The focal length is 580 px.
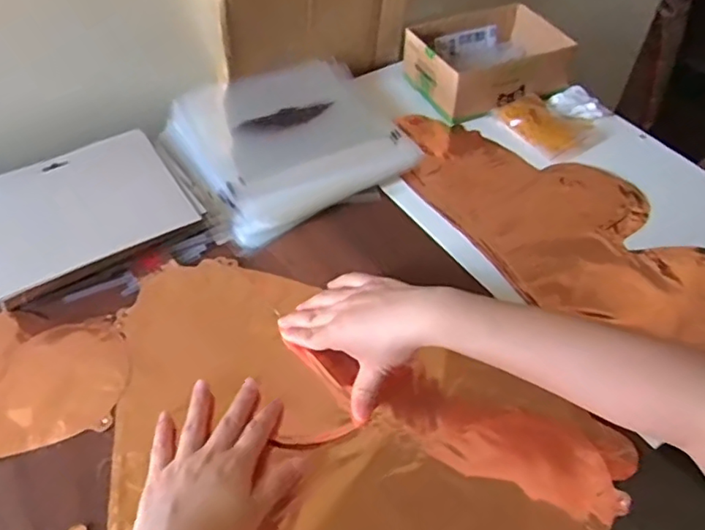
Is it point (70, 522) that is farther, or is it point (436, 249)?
point (436, 249)

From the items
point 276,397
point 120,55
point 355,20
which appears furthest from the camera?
point 355,20

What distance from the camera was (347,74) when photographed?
0.759m

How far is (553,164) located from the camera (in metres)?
0.718

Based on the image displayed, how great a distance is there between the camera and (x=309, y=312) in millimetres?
523

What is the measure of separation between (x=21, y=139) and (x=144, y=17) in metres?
0.187

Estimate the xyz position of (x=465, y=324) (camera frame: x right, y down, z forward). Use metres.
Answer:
(0.083, 0.044, 0.423)

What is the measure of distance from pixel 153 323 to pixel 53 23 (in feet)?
1.093

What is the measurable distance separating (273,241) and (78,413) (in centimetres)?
23.7

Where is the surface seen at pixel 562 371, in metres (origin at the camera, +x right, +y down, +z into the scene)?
(0.145, 0.073, 0.397)

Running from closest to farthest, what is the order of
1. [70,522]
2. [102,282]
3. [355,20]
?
[70,522] → [102,282] → [355,20]

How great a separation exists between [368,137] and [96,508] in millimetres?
468

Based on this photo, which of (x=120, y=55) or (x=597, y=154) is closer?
(x=120, y=55)

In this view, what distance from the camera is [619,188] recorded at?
68.6 centimetres

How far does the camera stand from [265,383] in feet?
1.670

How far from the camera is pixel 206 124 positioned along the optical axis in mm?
698

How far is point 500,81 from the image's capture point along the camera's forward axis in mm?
740

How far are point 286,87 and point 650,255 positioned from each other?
46.4 centimetres

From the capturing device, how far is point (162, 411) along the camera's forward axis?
0.481 meters

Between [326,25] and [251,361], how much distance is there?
0.440 metres

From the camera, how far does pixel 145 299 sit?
54.8 cm

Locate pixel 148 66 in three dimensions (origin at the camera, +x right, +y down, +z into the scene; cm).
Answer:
(-23.3, -22.6, 68.1)
